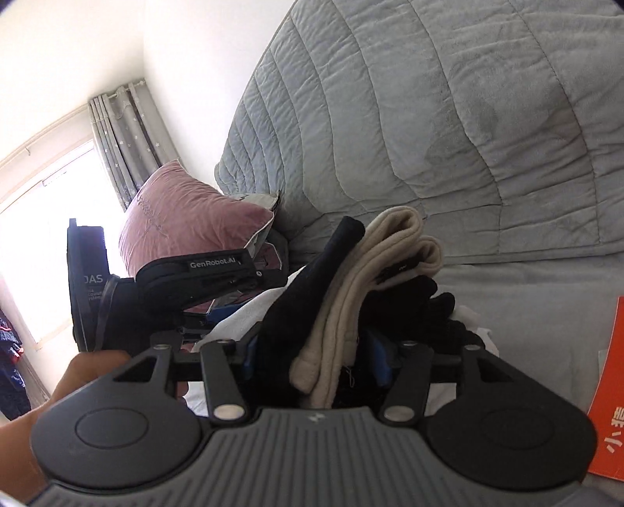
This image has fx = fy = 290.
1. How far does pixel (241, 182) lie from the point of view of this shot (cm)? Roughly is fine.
116 cm from the camera.
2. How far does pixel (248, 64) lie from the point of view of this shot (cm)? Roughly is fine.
90 cm from the camera.
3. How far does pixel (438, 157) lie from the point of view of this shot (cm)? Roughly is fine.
38 cm from the camera.
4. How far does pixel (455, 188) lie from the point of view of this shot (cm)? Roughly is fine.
37 cm from the camera.
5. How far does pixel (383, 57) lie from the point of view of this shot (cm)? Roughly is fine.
39 cm from the camera.
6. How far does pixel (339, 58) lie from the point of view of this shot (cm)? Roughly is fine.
46 cm from the camera.
